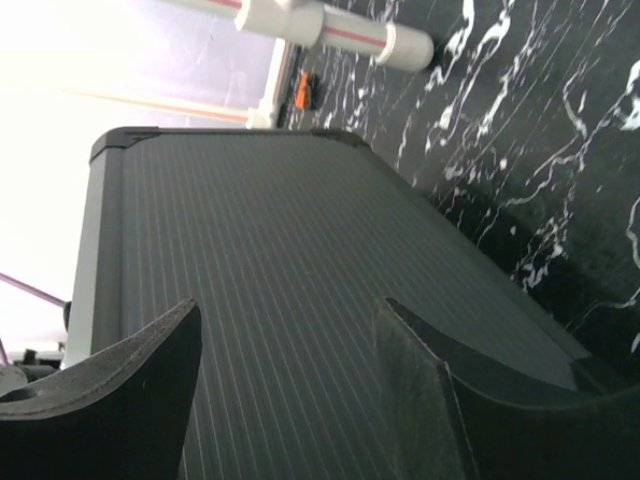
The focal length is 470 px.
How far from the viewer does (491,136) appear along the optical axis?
1.155 ft

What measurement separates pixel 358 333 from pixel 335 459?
0.062 m

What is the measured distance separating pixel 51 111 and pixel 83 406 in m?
0.772

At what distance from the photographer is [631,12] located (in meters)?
0.264

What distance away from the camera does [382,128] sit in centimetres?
48.8

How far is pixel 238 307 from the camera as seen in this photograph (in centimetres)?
20.6

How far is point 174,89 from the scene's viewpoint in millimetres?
746

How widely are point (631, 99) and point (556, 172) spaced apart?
5.6cm

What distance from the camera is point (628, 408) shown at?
4.2cm

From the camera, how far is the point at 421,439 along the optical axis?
0.095 m

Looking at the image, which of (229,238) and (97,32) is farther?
(97,32)

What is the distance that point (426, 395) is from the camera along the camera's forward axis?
3.56 inches

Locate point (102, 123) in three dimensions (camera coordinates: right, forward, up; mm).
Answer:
(-351, 733, 188)

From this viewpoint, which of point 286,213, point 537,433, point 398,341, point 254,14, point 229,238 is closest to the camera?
point 537,433

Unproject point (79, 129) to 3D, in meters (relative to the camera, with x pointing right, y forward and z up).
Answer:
(-0.387, 0.726, 0.177)

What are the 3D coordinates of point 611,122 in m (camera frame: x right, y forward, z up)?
(0.164, 0.270, 0.066)

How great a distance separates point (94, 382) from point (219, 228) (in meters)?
0.184

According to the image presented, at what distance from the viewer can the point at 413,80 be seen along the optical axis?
1.456 feet

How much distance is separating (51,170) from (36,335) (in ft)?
1.137

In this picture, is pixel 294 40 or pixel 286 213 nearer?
pixel 286 213

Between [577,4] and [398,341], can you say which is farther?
[577,4]

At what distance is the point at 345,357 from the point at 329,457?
0.148 feet

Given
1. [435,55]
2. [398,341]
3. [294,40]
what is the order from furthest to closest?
[435,55], [294,40], [398,341]
